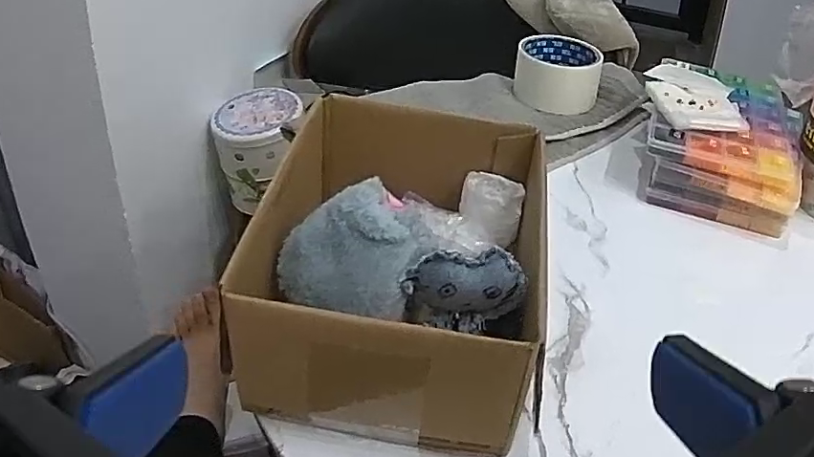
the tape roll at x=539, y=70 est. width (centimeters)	8.3
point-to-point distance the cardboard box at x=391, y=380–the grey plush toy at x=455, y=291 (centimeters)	6.4
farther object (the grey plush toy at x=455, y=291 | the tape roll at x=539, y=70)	tape roll
